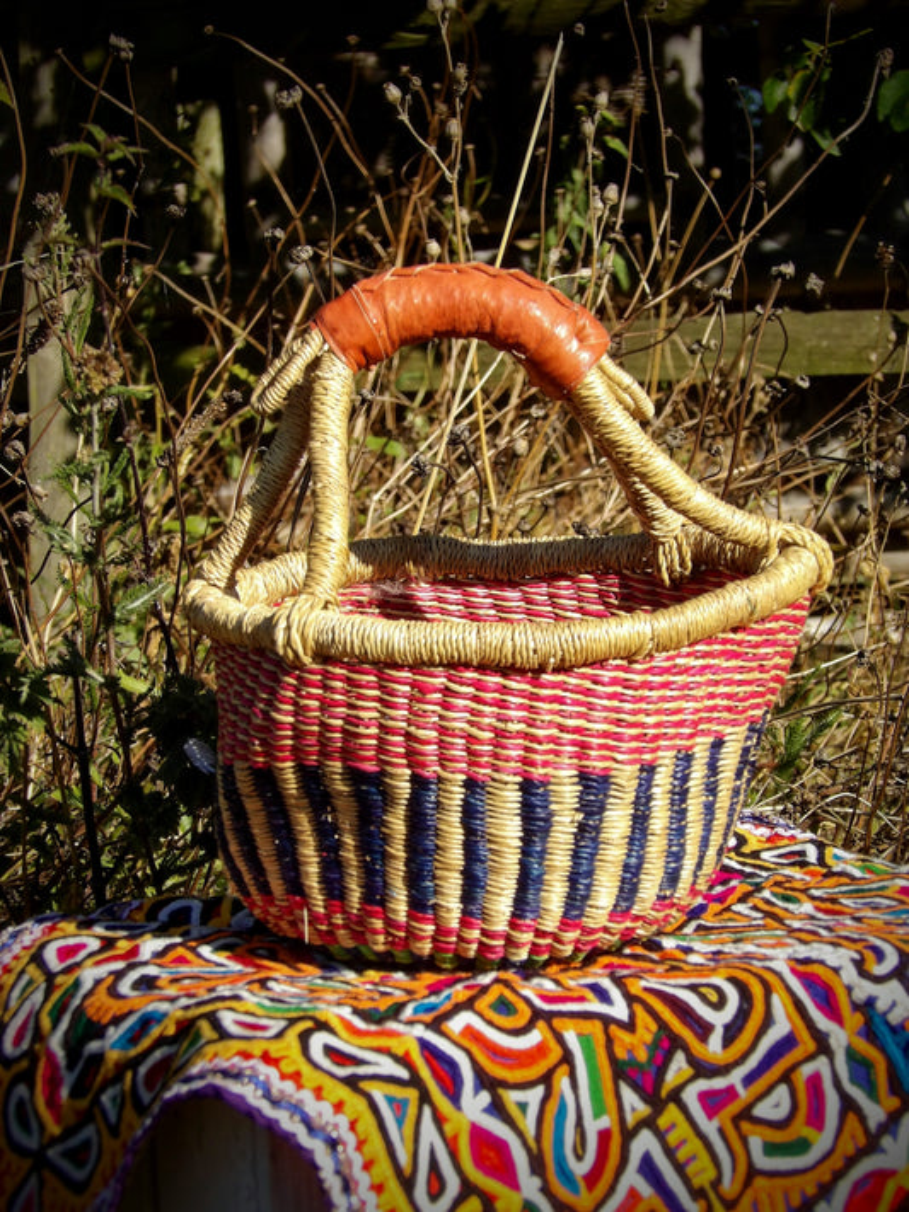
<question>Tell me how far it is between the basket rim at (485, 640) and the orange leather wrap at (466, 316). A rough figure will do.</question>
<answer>160 millimetres.</answer>
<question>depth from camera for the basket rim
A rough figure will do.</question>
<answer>748 millimetres.</answer>
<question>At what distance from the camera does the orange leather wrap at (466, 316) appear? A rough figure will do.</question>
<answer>809 millimetres.</answer>
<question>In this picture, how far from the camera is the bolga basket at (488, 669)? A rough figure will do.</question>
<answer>758 millimetres.</answer>
